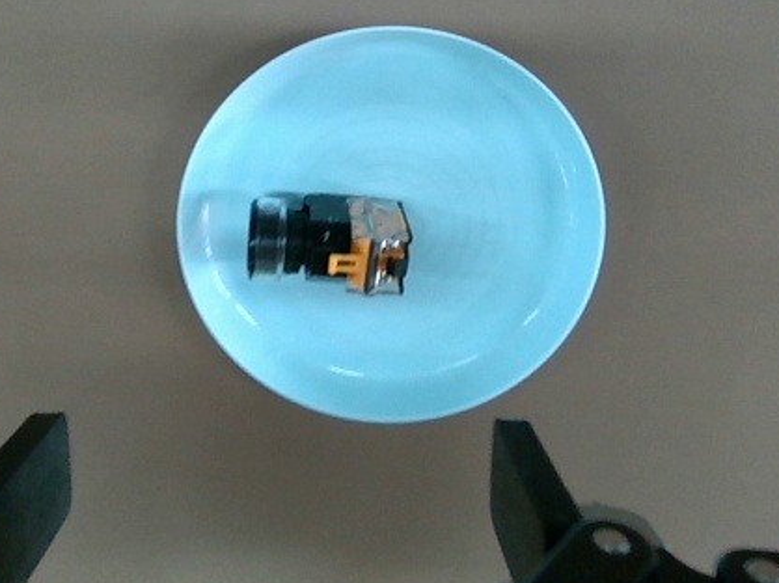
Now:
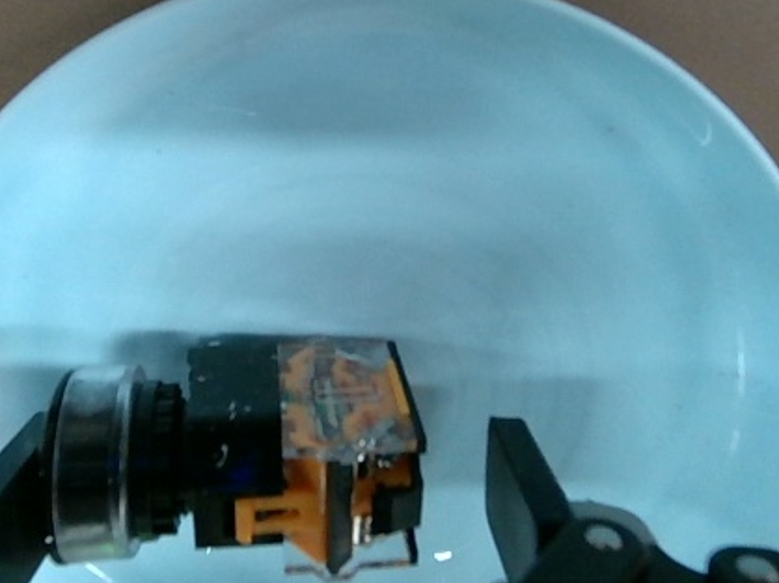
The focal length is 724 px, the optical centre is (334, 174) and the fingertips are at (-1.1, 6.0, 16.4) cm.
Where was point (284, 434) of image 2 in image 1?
[352, 229]
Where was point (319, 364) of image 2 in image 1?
[366, 207]
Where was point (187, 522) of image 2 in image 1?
[302, 269]
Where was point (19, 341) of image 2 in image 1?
[223, 196]
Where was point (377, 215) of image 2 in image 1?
[395, 140]
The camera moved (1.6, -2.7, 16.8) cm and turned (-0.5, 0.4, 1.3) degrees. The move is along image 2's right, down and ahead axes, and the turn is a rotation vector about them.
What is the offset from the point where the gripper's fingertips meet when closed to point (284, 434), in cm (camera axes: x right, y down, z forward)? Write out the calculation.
In image 1: (352, 229)
Lens distortion: small
Corrected for the turn = (352, 229) rotated by (0.5, -0.4, -1.3) degrees = (348, 222)
Parallax in y = 222 - 434 = -212 px
Pixels from centre = 222 - 174 = 48 px
Depth = (focal length · move down - pixels from centre · move ahead) / parallax = (724 · (-2.7) - 48 · 16.8) / (-212) = (-1954.8 - 806.4) / (-212) = -2761.2 / (-212) = 13.0 cm
Right of the camera = (x - centre x) · depth / focal length = (284 - 334) · 13.0 / 724 = -0.9 cm
Down from the camera = (y - centre y) · depth / focal length = (434 - 174) · 13.0 / 724 = 4.7 cm
Offset = (right, down, depth) - fingertips = (-0.9, 4.7, 13.0) - (-1.1, 6.0, 16.4) = (0.2, -1.3, -3.4) cm
Between the fingers? maybe
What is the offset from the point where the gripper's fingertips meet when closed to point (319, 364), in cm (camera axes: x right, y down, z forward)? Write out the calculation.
In image 1: (366, 207)
Lens distortion: small
Corrected for the turn = (366, 207) rotated by (0.5, -0.4, -1.3) degrees = (362, 200)
Parallax in y = 200 - 364 = -164 px
Pixels from centre = 200 - 174 = 26 px
Depth = (focal length · move down - pixels from centre · move ahead) / parallax = (724 · (-2.7) - 26 · 16.8) / (-164) = (-1954.8 - 436.8) / (-164) = -2391.6 / (-164) = 14.6 cm
Right of the camera = (x - centre x) · depth / focal length = (319 - 334) · 14.6 / 724 = -0.3 cm
Down from the camera = (y - centre y) · depth / focal length = (364 - 174) · 14.6 / 724 = 3.8 cm
Offset = (right, down, depth) - fingertips = (-0.3, 3.8, 14.6) - (-1.1, 6.0, 16.4) = (0.8, -2.2, -1.8) cm
Between the fingers? no
